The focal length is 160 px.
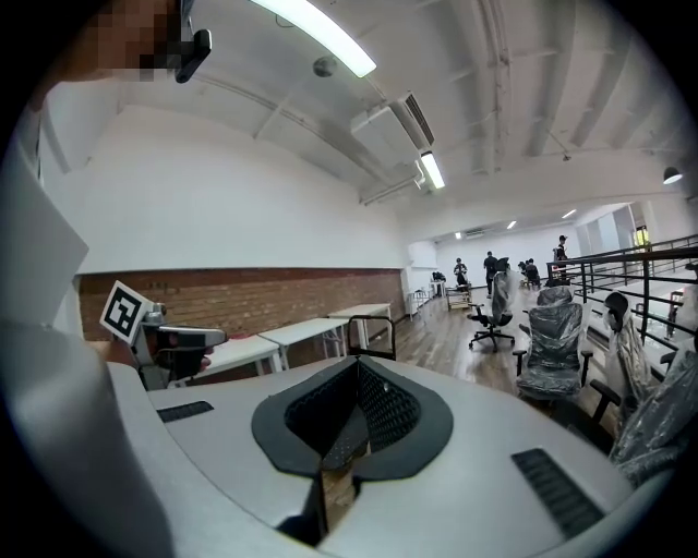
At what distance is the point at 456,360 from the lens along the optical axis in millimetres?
1784

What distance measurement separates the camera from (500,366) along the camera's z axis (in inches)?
53.06

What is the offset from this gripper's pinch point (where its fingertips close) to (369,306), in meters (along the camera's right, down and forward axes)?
(0.198, 0.404, 2.483)

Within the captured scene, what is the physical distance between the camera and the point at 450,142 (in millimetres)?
2214

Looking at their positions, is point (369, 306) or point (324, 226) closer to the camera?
point (324, 226)

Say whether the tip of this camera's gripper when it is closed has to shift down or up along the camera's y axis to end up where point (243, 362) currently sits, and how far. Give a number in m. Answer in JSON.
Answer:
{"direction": "down", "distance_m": 0.508}

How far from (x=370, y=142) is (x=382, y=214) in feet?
7.44

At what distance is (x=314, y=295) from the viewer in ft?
7.08

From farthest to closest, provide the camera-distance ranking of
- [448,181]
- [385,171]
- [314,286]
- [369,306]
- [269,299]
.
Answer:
1. [448,181]
2. [385,171]
3. [369,306]
4. [314,286]
5. [269,299]

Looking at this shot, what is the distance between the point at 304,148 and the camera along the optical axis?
190.9cm

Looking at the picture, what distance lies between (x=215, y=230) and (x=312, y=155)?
176.0cm

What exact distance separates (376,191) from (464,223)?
2.22 metres

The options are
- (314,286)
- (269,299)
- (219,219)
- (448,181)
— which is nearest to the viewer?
(219,219)

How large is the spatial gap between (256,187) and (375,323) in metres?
2.96

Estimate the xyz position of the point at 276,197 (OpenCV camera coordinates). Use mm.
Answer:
(-947, -944, 1707)

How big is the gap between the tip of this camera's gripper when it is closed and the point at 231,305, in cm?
173.4

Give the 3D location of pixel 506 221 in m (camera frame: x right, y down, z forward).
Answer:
(3.415, -1.292, 2.888)

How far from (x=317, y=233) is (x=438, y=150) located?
9.019ft

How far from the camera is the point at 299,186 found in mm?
1984

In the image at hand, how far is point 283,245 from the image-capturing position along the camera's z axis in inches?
68.31

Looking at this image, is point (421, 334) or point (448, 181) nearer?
point (421, 334)

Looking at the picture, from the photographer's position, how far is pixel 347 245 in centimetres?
262.5

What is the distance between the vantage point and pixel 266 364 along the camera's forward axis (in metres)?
1.49

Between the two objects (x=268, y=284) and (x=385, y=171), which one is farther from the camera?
(x=385, y=171)

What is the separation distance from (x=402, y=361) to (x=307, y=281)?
1676 mm

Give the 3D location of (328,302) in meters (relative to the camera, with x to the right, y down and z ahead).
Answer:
(-0.410, 0.352, 2.343)

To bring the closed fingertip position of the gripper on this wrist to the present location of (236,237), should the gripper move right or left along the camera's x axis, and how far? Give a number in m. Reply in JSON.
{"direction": "left", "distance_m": 1.140}
